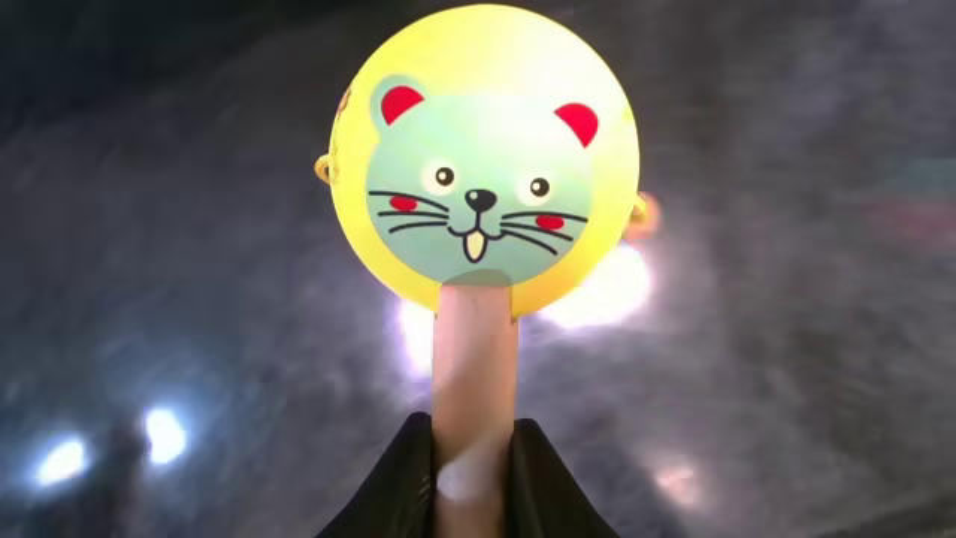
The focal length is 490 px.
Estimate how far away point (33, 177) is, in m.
0.229
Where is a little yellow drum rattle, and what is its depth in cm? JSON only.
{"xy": [480, 165], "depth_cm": 7.7}
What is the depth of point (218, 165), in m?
0.233
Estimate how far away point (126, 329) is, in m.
0.250
